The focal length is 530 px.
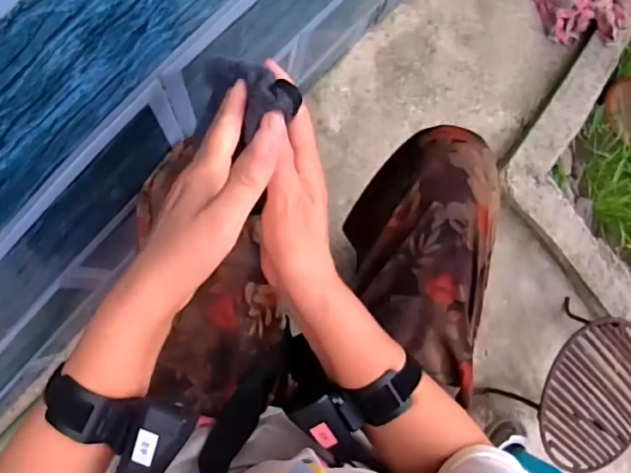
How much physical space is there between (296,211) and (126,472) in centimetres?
19.5

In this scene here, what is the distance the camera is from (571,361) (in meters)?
0.734

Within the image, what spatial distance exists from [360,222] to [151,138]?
298 millimetres

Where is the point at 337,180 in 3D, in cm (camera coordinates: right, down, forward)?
(3.9, -9.6, 91.8)

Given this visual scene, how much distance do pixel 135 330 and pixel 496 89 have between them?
89.2 cm

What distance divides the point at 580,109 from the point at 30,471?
1.031 metres

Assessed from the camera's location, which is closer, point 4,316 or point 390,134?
point 4,316

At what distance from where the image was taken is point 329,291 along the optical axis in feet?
1.125

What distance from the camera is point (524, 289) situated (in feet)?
3.124

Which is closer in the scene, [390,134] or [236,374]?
[236,374]

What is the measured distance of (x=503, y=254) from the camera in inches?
37.72

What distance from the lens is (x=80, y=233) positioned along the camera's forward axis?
1.562ft

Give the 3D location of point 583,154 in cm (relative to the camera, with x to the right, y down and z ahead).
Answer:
(59.1, -17.4, 103.6)

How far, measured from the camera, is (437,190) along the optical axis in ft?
1.549

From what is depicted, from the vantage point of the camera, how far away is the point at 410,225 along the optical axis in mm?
485

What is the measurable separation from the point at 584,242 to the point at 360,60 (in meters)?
0.534

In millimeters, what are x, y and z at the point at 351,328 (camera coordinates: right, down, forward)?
(25, 61, 355)

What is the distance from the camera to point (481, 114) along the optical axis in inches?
37.79

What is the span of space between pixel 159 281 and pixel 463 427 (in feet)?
0.856

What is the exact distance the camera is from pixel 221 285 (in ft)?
1.549
